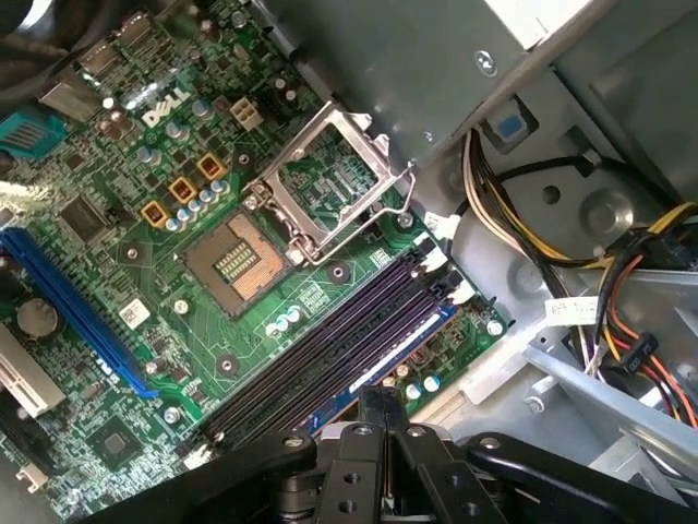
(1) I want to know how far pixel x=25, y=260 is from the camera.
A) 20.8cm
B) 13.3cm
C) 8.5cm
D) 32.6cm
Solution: A
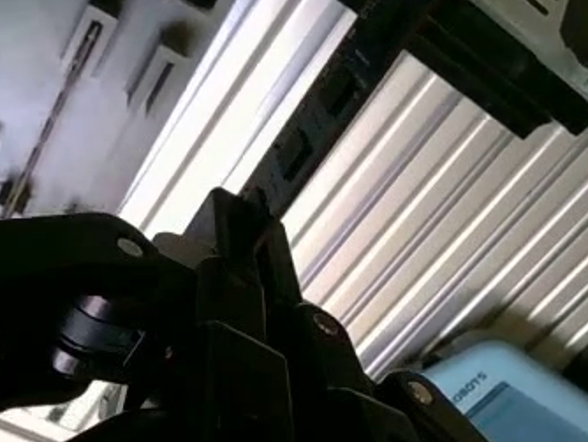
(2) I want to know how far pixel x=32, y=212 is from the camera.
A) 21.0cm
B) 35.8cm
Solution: B
